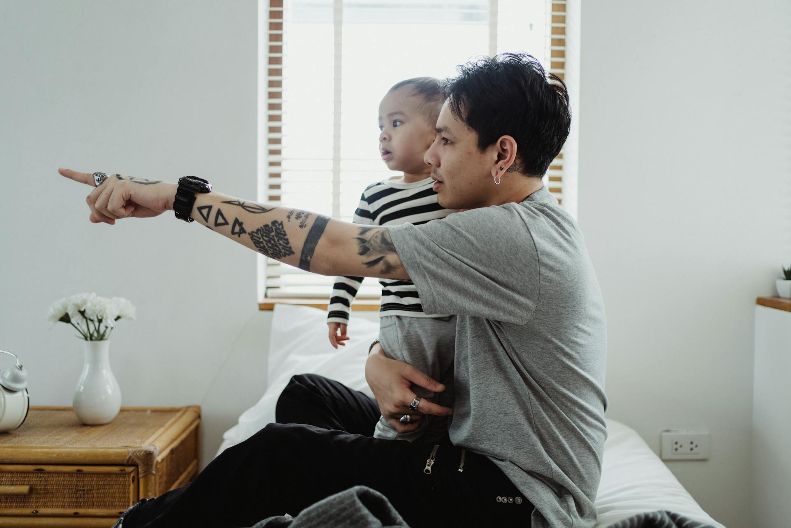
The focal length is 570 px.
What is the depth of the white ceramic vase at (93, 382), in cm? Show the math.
Opposite edges: (97, 340), (96, 425)
True size ~ 27.1 cm
Apparent size = sqrt((97 - 96)**2 + (425 - 340)**2) = 85 px
Depth = focal length * true size / apparent size = 570 * 27.1 / 85 = 181.7 cm
